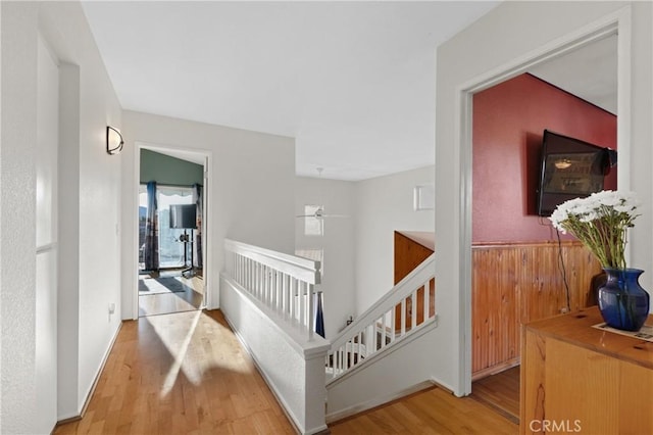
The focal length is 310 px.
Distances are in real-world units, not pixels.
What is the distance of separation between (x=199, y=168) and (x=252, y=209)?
3.06m

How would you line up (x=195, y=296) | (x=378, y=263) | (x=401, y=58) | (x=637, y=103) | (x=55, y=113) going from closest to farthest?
(x=637, y=103) → (x=55, y=113) → (x=401, y=58) → (x=195, y=296) → (x=378, y=263)

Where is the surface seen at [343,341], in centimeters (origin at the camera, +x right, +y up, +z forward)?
(17, -128, 319)

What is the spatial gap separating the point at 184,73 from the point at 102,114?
696mm

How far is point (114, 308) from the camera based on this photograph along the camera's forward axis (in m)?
2.84

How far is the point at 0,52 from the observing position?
0.80m

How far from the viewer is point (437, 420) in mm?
1733

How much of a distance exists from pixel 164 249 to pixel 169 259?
0.25m

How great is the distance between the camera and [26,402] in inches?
37.5

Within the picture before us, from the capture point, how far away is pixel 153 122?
3496 millimetres

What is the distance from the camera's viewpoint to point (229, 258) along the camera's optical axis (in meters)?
3.75

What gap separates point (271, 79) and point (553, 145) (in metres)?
2.40

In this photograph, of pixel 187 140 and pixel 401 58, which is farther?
pixel 187 140

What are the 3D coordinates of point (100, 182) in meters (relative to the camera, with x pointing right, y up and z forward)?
(-1.64, 0.26, 2.26)

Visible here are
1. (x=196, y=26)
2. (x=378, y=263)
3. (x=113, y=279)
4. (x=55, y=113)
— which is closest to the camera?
(x=55, y=113)

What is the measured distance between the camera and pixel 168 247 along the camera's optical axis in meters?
6.69

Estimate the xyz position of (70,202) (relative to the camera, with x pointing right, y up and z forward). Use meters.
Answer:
(-1.38, 0.08, 1.67)

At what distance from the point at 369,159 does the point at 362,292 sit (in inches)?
151

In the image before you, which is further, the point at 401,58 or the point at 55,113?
the point at 401,58

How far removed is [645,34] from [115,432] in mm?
2970

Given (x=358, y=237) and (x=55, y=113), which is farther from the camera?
(x=358, y=237)

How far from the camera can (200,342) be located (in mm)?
2705

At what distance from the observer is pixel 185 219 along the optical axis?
6.11 meters
